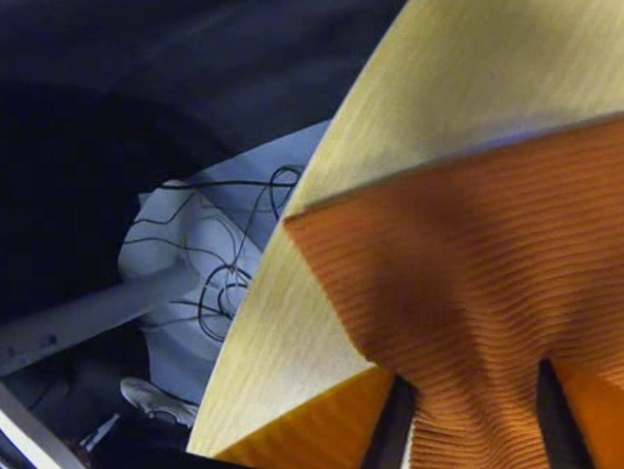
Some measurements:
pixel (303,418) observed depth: 11 cm
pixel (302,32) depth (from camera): 65 cm
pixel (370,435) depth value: 10 cm
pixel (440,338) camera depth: 13 cm
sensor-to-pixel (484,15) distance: 11 cm
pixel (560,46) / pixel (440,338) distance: 10 cm
